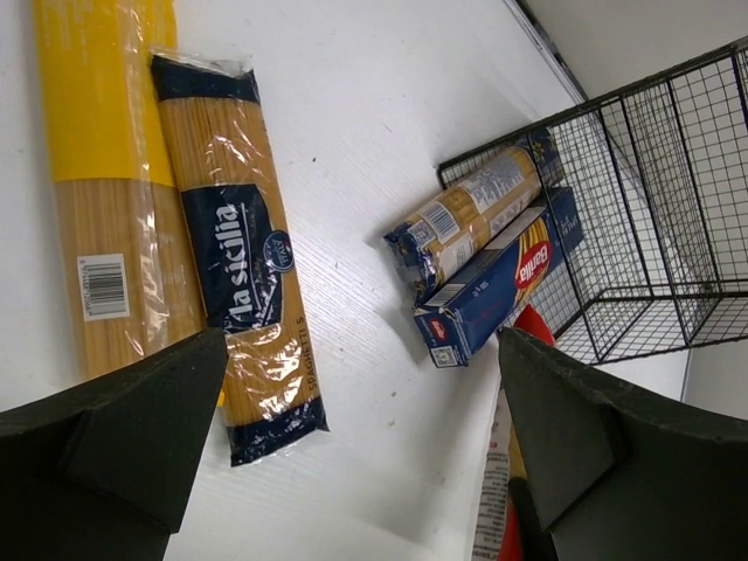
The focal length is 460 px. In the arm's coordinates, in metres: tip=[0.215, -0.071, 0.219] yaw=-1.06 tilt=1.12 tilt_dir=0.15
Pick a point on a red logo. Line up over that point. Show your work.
Red logo: at (533, 265)
Where the gripper would land: (194, 338)
Error right in the image ~ 0.315 m
Error up in the image ~ 0.071 m
Image right, in the arm's axes = (cos(yaw), sin(yaw)) = (cos(-1.06), sin(-1.06)) = (0.489, -0.872)
Image up, in the arm's axes = (-sin(yaw), cos(yaw)) = (0.872, 0.489)
Move = error right * image right + error up * image up = 0.315 * (0.489, -0.872) + 0.071 * (0.872, 0.489) = (0.216, -0.240) m
Target = tip + move = (0.215, -0.071) + (0.216, -0.240) = (0.431, -0.311) m
Length of the move = sqrt(0.216**2 + (-0.240)**2) = 0.323 m
Lined up already (within 0.02 m)? 0.323 >= 0.02, so no
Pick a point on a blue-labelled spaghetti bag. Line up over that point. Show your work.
Blue-labelled spaghetti bag: at (208, 108)
Where the gripper would land: (194, 338)
Error right in the image ~ -0.007 m (measured parallel to the ground, though from here the point appears right of the landing spot)
Error up in the image ~ 0.154 m
Image right, in the arm's axes = (cos(yaw), sin(yaw)) = (cos(-1.06), sin(-1.06)) = (0.489, -0.872)
Image up, in the arm's axes = (-sin(yaw), cos(yaw)) = (0.872, 0.489)
Move = error right * image right + error up * image up = -0.007 * (0.489, -0.872) + 0.154 * (0.872, 0.489) = (0.131, 0.081) m
Target = tip + move = (0.215, -0.071) + (0.131, 0.081) = (0.346, 0.010) m
Length of the move = sqrt(0.131**2 + 0.081**2) = 0.154 m
Lined up already (within 0.02 m)? 0.154 >= 0.02, so no
